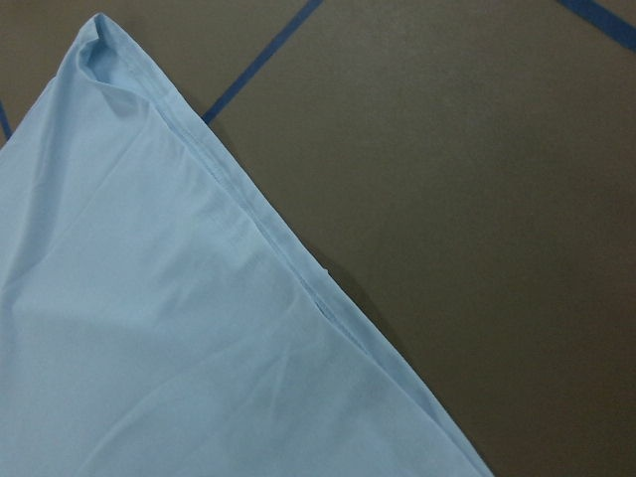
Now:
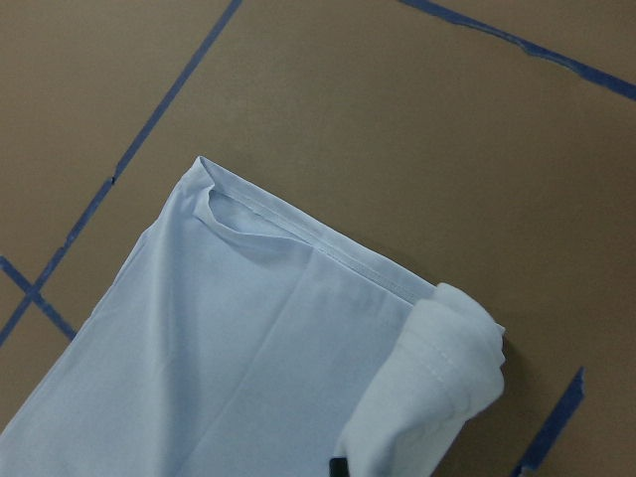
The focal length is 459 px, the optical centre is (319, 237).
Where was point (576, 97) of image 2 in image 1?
out of view
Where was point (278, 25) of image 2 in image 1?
[386, 21]
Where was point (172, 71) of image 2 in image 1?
[245, 57]
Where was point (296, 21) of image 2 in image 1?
[411, 20]
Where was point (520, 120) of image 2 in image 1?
out of view
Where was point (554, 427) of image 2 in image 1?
out of view
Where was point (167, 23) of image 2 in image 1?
out of view
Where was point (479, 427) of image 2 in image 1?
out of view
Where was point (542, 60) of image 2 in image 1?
out of view
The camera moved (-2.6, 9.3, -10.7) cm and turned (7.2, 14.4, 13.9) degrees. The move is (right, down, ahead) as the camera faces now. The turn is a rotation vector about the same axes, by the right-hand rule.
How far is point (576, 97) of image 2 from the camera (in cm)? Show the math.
In image 1: out of view, so can't triangulate
Depth by eye ≈ 32.2 cm
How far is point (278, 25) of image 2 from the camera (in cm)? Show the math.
In image 1: (386, 21)
Lens distortion: small
With the camera's turn undone = (386, 21) rotated by (-7.2, -14.4, -13.9) degrees = (226, 91)
Disparity in y = 91 - 25 = 66 px
Pixels from centre = 91 - 237 = -146 px
Depth = (focal length · move down - pixels from centre · move ahead) / disparity = (459 · 9.3 - (-146) · (-10.7)) / 66 = (4268.7 - 1562.2) / 66 = 2706.5 / 66 = 41.0 cm
